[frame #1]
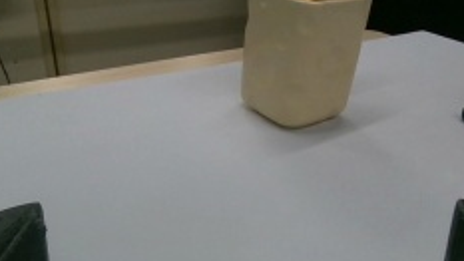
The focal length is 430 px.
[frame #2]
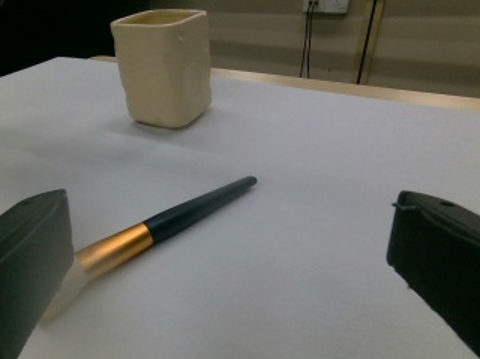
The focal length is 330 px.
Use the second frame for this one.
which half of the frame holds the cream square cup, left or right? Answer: left
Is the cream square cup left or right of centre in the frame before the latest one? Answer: right
